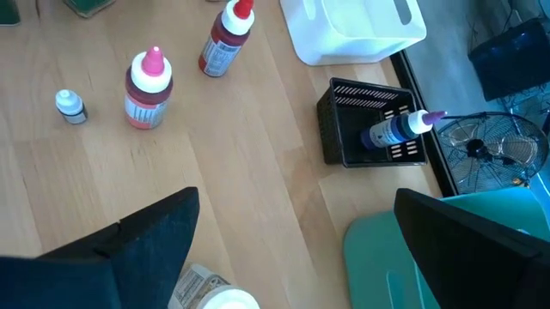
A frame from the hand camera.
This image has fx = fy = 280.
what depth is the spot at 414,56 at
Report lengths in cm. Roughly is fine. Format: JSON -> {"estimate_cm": 205}
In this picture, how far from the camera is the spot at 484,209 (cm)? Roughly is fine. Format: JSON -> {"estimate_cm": 41}
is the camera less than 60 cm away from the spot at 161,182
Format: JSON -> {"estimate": true}
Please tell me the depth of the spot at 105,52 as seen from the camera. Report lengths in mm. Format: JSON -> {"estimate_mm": 280}
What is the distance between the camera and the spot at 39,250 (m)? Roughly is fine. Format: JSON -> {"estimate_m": 0.22}
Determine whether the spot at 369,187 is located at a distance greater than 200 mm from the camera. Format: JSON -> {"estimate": true}
